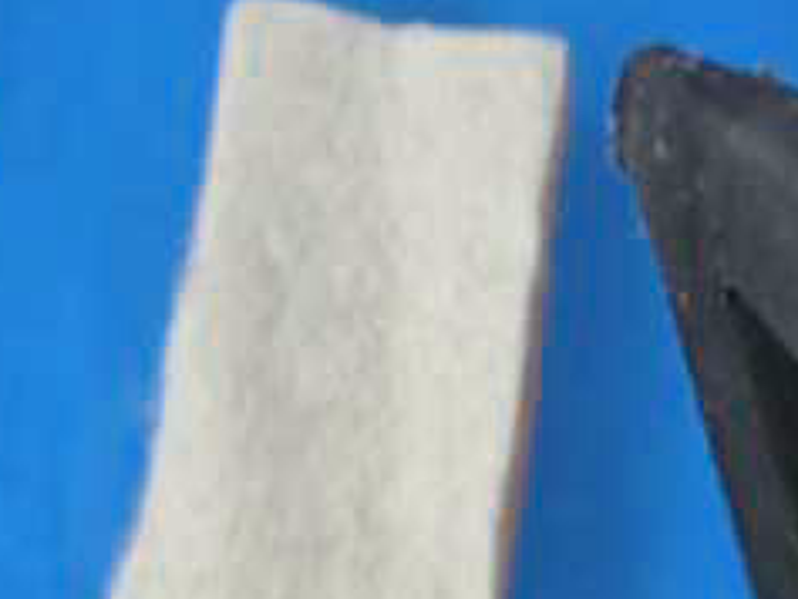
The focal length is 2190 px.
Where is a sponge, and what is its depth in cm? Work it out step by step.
Location: (314, 560)
Endpoints: (168, 343), (534, 398)
Apparent size = √((534 − 168)² + (398 − 343)²) = 370 px
Actual size ≈ 5.5 cm
Depth = focal length × actual size ÷ apparent size = 2190 × 5.5 ÷ 370 = 32.6 cm
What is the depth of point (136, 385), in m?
0.35
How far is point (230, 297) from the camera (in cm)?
33.0
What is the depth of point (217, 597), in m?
0.31
